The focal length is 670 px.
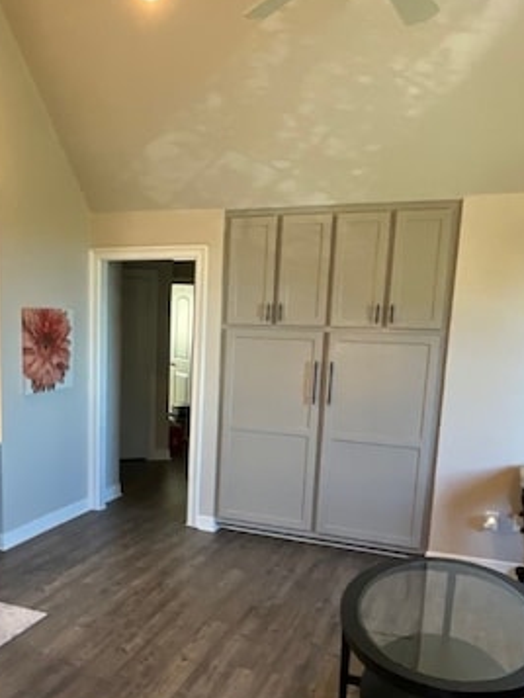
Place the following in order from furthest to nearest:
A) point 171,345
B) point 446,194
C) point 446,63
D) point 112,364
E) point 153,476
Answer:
point 171,345
point 153,476
point 112,364
point 446,194
point 446,63

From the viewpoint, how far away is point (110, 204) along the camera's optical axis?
5045 millimetres

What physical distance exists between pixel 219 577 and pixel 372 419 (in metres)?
1.49

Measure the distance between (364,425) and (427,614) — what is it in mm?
2018

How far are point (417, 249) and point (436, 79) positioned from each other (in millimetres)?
1059

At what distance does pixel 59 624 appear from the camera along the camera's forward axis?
324 centimetres

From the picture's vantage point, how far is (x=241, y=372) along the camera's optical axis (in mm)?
4950

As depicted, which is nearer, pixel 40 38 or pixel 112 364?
pixel 40 38

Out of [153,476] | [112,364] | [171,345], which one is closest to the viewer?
[112,364]

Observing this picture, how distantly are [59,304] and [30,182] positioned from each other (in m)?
0.84

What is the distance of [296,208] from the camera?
4799 mm

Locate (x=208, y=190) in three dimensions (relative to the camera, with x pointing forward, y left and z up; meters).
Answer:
(4.80, 0.41, 1.05)

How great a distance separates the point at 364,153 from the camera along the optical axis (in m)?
4.36

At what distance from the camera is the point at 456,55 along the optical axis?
373 cm

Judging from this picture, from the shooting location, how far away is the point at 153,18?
12.3 feet

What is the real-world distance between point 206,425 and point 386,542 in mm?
1519

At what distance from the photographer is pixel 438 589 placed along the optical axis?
3.01m

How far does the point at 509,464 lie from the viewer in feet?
14.5

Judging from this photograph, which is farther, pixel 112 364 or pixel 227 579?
pixel 112 364

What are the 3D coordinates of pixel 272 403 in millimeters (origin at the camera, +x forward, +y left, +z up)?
(4895, -45, -425)

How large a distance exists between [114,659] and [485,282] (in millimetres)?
3106

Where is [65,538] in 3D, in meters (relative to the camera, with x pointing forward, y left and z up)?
(4.54, 1.42, -1.37)

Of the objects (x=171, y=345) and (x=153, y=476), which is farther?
(x=171, y=345)
